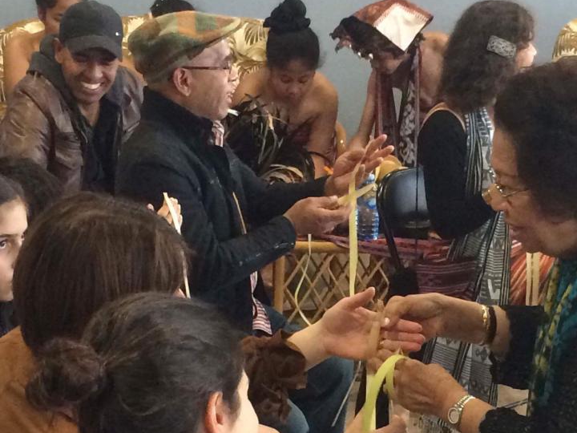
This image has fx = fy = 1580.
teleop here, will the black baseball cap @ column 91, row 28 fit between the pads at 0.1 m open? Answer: No
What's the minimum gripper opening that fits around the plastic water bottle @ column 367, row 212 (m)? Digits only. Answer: 0.06
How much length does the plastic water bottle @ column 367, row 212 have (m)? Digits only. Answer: 0.20
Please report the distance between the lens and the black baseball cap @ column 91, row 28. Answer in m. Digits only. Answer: 4.37
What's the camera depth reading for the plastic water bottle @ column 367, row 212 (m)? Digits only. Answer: 4.75
